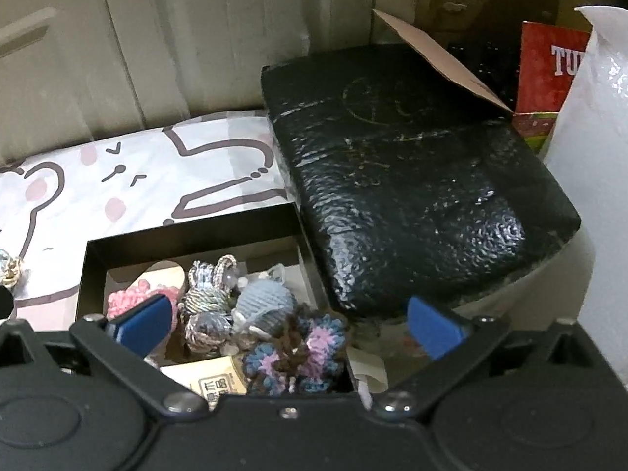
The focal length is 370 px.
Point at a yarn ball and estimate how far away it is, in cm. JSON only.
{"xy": [264, 303], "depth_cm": 26.6}
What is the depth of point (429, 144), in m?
0.32
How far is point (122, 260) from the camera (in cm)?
31.8
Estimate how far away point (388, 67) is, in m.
0.42
